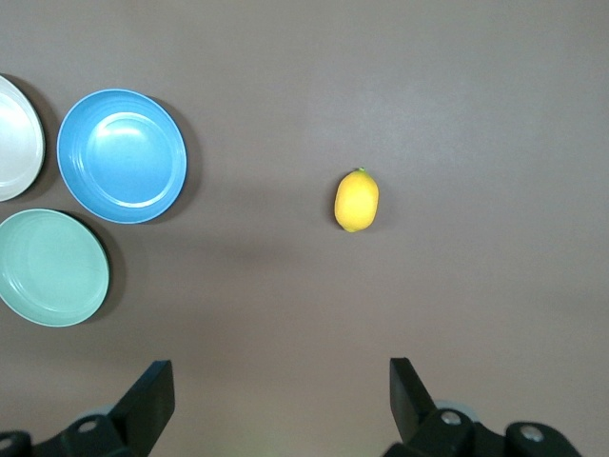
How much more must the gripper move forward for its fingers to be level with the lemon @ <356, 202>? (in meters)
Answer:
It's 0.35 meters.
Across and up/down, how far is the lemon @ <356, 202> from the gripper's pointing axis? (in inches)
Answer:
Go 3 inches to the right and 2 inches up.
